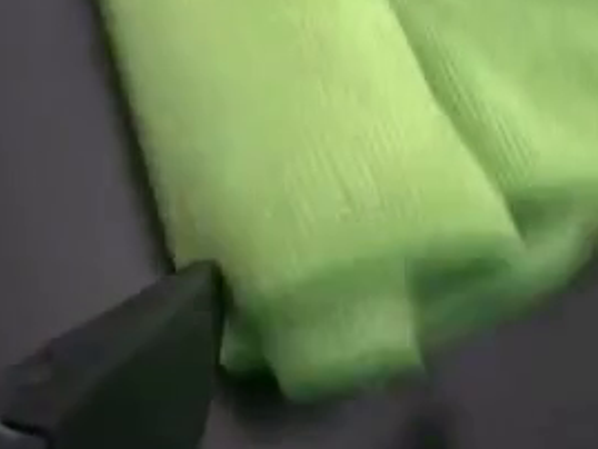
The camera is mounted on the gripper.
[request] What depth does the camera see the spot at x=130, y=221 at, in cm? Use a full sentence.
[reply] The spot at x=130, y=221 is at a depth of 14.8 cm.
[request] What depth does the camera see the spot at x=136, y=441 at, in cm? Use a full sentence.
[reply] The spot at x=136, y=441 is at a depth of 7.8 cm.
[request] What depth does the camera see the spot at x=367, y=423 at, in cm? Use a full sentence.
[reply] The spot at x=367, y=423 is at a depth of 14.1 cm.
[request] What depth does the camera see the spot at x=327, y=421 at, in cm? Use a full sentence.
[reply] The spot at x=327, y=421 is at a depth of 14.0 cm.
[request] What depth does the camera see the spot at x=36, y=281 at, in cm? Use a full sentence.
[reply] The spot at x=36, y=281 is at a depth of 14.0 cm.
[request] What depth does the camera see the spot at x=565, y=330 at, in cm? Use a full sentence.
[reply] The spot at x=565, y=330 is at a depth of 15.8 cm.
